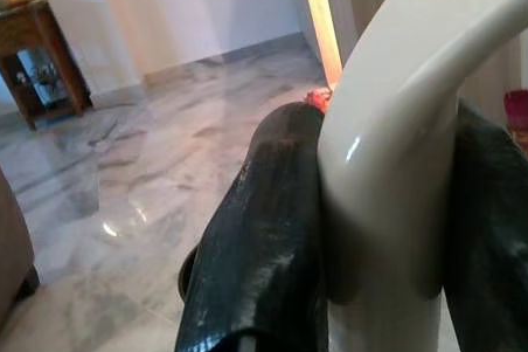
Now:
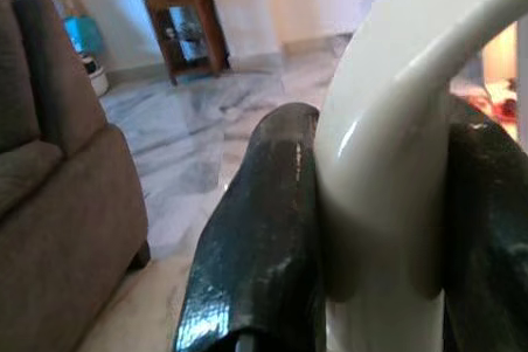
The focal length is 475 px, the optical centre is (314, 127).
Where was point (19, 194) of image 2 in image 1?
out of view
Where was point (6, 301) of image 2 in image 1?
out of view
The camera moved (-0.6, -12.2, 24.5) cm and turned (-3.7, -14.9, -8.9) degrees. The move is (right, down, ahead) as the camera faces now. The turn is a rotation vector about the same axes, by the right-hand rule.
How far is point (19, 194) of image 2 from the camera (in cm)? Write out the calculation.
In image 1: out of view, so can't triangulate
Depth ≈ 95.1 cm
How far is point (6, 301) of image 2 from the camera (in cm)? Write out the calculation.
In image 1: out of view, so can't triangulate
Depth ≈ 89.8 cm
